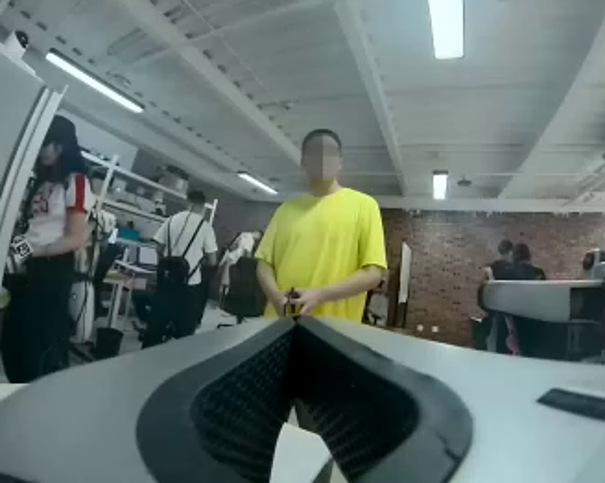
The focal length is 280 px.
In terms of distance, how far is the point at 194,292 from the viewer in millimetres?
2349

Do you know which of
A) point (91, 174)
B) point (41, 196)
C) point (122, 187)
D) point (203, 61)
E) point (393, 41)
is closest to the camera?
point (41, 196)

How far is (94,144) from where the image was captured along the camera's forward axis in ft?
10.984

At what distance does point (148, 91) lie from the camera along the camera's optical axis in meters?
2.950

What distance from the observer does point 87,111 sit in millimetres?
2839

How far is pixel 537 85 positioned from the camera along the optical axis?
180.9cm

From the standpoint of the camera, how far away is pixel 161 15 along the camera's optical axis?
1.649 meters

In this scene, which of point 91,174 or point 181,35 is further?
point 91,174

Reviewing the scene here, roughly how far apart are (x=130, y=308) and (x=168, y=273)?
1.440 meters

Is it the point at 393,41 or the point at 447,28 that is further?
the point at 393,41

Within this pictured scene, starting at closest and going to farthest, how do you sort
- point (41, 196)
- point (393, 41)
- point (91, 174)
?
point (41, 196), point (393, 41), point (91, 174)

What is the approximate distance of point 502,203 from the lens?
4279mm

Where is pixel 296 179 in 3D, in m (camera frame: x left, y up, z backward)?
(0.125, 1.185, -5.305)

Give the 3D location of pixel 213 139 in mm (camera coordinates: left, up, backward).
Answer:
(1485, 1639, -4235)

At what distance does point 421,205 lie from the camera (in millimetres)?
4880

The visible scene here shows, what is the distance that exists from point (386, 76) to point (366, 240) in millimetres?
1881

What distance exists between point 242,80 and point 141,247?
7.870 ft

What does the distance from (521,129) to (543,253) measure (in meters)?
2.490

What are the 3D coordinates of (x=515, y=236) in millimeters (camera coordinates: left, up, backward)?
(-3563, -82, -4123)

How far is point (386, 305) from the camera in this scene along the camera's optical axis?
4600mm

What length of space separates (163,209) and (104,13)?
9.063 feet

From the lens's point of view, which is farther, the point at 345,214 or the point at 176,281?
the point at 176,281

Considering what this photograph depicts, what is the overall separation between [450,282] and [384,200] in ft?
6.294
